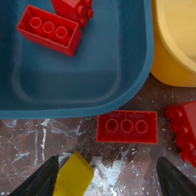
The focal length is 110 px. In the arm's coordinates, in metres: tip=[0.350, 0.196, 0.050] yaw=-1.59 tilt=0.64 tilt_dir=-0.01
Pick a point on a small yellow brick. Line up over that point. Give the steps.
Small yellow brick: at (73, 173)
Going straight down, the gripper lands at: (107, 149)
Offset right in the picture ≈ -0.033 m
Offset up in the picture ≈ -0.017 m
Picture right, in the arm's axes = (cos(yaw), sin(yaw)) = (cos(-1.59), sin(-1.59)) = (-0.019, -1.000)
Picture up, in the arm's axes = (-sin(yaw), cos(yaw)) = (1.000, -0.019)
Move = offset right × picture right + offset up × picture up = -0.033 × (-0.019, -1.000) + (-0.017) × (1.000, -0.019) = (-0.016, 0.033) m
New position = tip + move = (0.350, 0.196) + (-0.016, 0.033) = (0.334, 0.229) m
Distance to move = √((-0.016)² + 0.033²) = 0.037 m
Lined up to begin with (within 0.02 m)? 0.037 ≥ 0.02, so no
